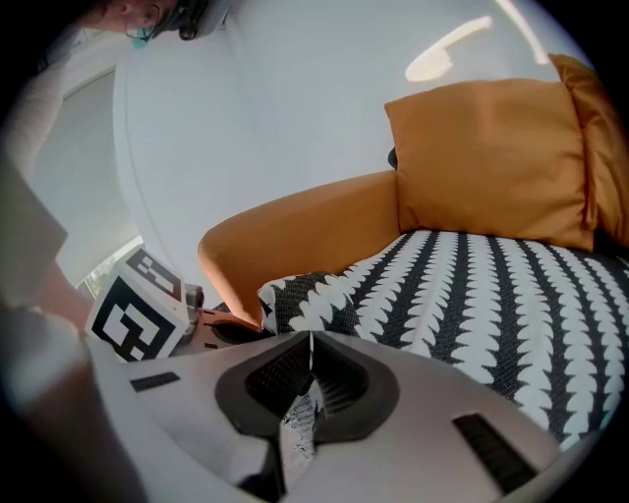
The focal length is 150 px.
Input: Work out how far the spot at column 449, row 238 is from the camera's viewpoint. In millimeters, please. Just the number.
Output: 260
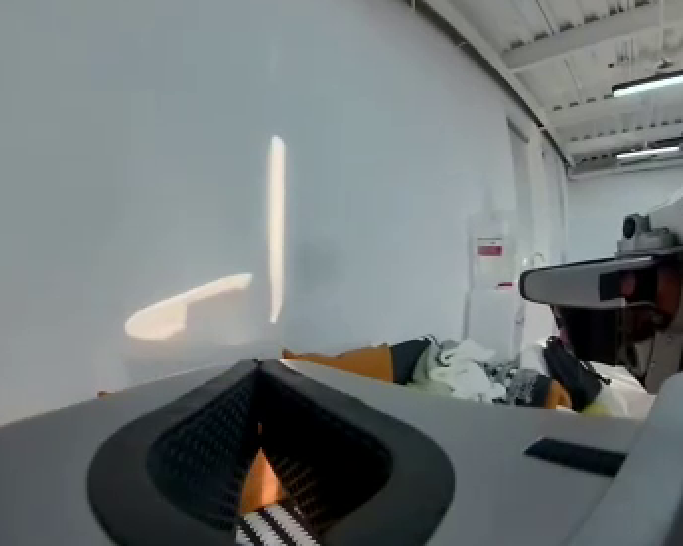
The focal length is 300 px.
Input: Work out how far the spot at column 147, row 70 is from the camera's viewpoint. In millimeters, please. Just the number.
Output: 485
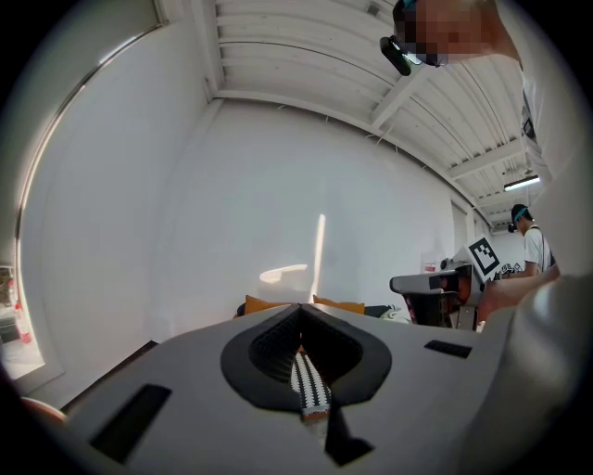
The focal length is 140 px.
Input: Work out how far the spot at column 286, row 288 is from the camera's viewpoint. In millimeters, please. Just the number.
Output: 1094
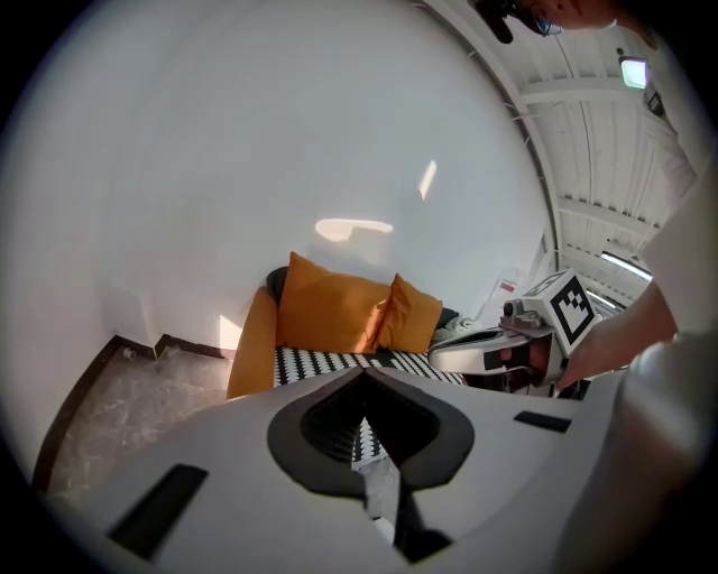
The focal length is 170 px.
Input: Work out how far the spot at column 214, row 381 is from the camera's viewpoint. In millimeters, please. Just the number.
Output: 680
